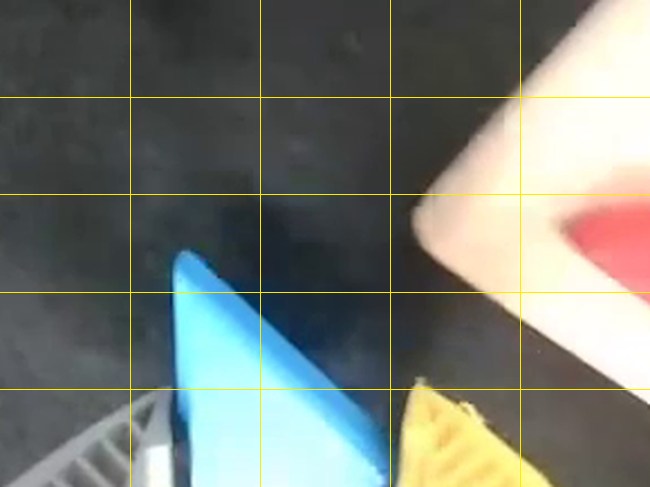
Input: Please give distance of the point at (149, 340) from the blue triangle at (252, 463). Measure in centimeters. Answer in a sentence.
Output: The point at (149, 340) and the blue triangle at (252, 463) sit about 2.0 centimetres from each other.
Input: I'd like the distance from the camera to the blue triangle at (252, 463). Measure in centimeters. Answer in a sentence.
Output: The blue triangle at (252, 463) is at a depth of 11.6 centimetres.
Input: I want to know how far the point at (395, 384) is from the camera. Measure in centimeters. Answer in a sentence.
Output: In this image, the depth of the point at (395, 384) is roughly 13.1 centimetres.
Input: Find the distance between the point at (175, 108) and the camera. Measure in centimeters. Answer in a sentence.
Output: In camera coordinates, the point at (175, 108) has a depth of 11.0 centimetres.
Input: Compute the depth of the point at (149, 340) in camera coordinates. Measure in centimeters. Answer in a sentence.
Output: The depth of the point at (149, 340) is 12.3 centimetres.
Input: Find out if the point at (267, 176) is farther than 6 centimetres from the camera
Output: Yes.
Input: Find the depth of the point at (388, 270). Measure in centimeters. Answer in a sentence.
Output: The picture puts the point at (388, 270) at a depth of 12.3 centimetres.
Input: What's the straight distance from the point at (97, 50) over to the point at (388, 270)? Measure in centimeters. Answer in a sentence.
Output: The 3D distance between the point at (97, 50) and the point at (388, 270) comes to 4.3 centimetres.
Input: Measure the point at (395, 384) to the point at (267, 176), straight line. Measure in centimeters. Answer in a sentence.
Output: The real-world distance between the point at (395, 384) and the point at (267, 176) is approximately 3.4 centimetres.
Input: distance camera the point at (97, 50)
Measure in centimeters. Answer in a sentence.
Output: The point at (97, 50) appears at a camera distance of 10.6 centimetres.
